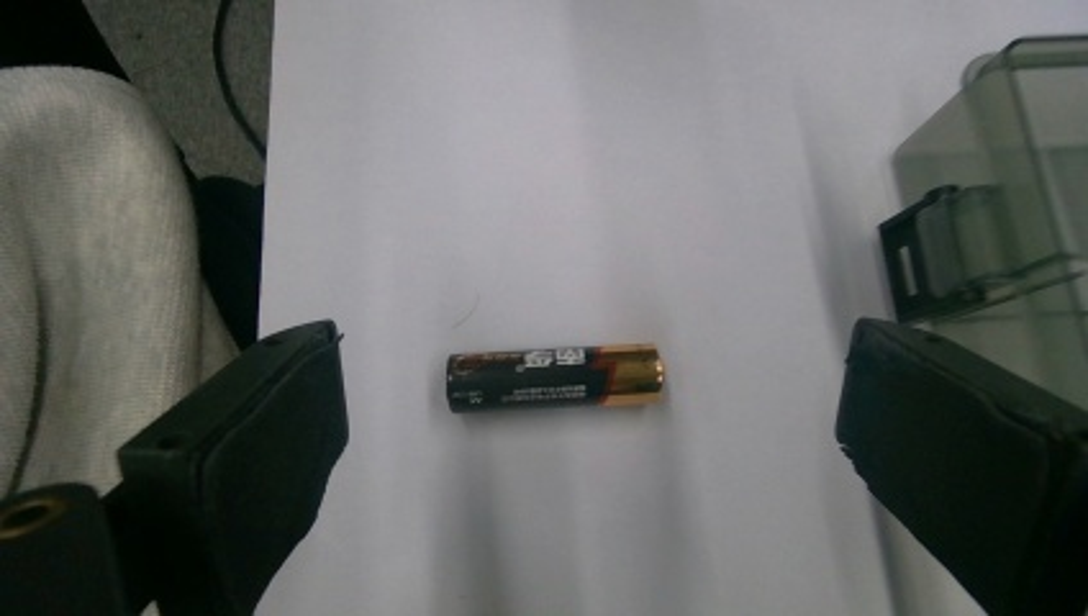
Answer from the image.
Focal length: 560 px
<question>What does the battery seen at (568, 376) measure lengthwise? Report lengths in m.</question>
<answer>0.048</answer>
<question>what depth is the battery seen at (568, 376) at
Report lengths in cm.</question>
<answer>12.5</answer>
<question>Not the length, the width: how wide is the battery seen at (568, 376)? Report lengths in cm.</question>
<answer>1.2</answer>
